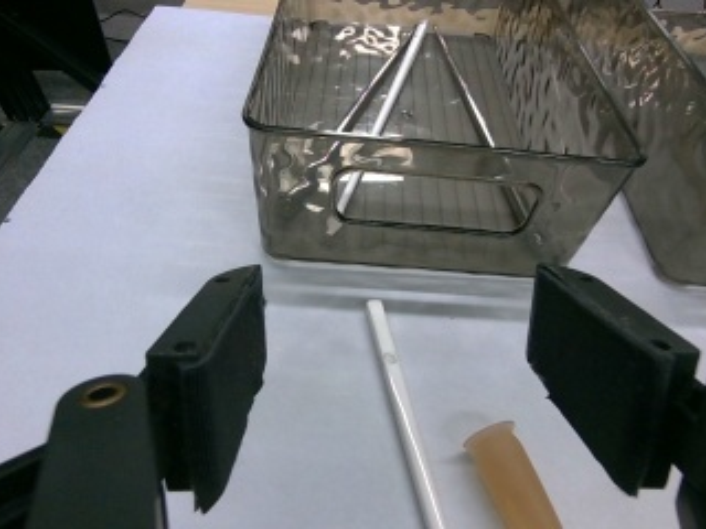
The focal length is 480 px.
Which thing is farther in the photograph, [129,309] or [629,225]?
[629,225]

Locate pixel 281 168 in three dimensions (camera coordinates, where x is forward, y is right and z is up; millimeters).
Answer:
(188, -28, 37)

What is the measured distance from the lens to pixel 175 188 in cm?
26.5

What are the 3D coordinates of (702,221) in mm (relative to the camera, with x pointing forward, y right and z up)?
(212, 159, 20)

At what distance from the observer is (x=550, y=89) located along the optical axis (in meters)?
0.27

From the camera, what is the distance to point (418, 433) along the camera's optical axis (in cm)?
18.3

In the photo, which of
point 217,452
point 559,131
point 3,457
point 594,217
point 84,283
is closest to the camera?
point 217,452

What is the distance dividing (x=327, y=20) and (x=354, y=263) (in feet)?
0.85

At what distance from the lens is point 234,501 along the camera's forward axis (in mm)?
167

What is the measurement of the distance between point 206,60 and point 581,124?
26.3 cm

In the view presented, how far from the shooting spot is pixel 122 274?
0.739 ft

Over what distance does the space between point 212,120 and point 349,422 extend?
21.3 centimetres

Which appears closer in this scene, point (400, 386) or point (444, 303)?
point (400, 386)

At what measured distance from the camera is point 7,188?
1213 millimetres

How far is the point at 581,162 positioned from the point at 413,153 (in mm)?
63

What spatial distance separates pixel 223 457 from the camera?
72 millimetres

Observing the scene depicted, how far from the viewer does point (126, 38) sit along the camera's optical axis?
5.694 ft

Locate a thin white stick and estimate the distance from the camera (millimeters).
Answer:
(402, 408), 189 millimeters

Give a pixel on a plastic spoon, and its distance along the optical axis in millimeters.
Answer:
(515,474), 164 millimeters
